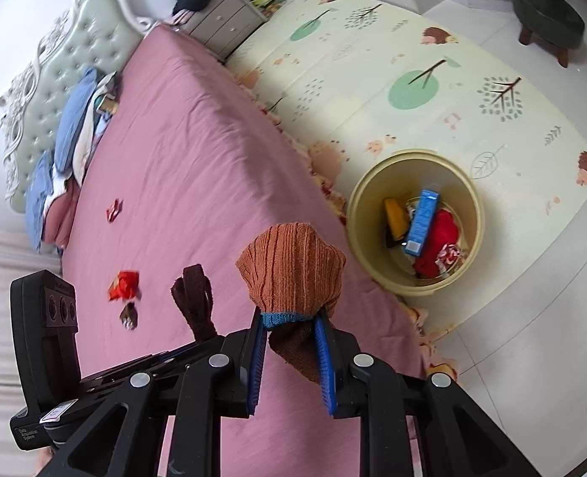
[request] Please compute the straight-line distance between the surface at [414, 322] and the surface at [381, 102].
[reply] About 74.4 cm
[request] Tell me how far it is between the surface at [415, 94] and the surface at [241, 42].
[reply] About 125.4 cm
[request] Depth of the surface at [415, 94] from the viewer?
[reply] About 72.8 cm
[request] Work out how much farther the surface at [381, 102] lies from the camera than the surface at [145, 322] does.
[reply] About 32.2 cm
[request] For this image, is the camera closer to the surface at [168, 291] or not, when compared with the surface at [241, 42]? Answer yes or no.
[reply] Yes
